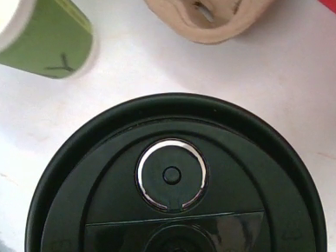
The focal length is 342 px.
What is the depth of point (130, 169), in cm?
8.8
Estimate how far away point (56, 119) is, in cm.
31.8
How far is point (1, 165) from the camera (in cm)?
33.5
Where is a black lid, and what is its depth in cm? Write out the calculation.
Pixel: (174, 211)
Edges: (27, 229), (325, 229)
Size in pixels = 325 - 27 = 298 px
True size ≈ 8.2 cm
Depth = focal length · true size / size in pixels = 342 · 8.2 / 298 = 9.4 cm
